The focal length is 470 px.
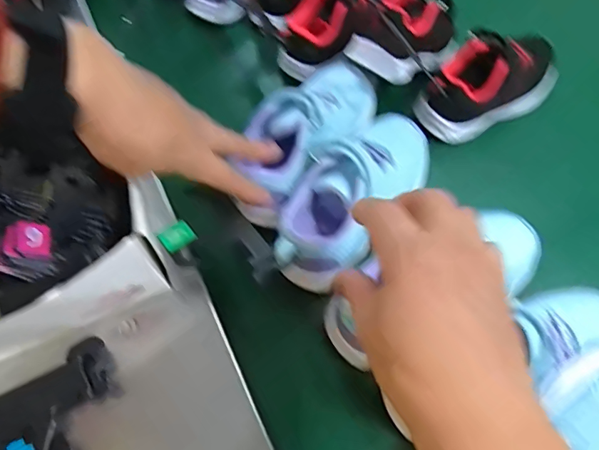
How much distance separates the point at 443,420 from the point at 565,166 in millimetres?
415

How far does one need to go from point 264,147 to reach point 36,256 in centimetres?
18.4

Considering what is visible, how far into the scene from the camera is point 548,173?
483mm

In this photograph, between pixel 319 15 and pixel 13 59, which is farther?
pixel 319 15

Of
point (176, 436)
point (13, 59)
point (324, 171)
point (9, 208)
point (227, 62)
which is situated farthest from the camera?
point (227, 62)

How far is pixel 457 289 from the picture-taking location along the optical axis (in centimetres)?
18.9

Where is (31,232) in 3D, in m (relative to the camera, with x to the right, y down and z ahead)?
(-0.167, 0.005, 0.291)

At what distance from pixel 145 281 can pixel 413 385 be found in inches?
9.18

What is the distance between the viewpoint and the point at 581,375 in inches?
11.59

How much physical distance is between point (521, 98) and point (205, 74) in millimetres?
341

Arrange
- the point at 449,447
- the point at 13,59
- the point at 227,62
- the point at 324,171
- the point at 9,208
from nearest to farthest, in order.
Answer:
1. the point at 449,447
2. the point at 13,59
3. the point at 9,208
4. the point at 324,171
5. the point at 227,62

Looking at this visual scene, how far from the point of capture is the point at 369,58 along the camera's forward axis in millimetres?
438

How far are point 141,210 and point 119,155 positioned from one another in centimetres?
5.1

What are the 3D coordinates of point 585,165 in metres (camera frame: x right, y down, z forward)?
(0.297, -0.061, 0.481)

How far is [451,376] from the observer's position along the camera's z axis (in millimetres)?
167

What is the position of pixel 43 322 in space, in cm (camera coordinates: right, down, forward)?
(-17.1, 6.5, 31.1)

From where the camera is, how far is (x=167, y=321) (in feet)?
1.351

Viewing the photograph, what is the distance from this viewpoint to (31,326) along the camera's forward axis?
310 millimetres

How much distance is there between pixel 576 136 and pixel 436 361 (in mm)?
421

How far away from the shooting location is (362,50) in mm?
435

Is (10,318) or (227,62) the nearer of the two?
(10,318)

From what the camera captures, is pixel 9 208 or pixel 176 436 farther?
pixel 176 436

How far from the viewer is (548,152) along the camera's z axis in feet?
1.597
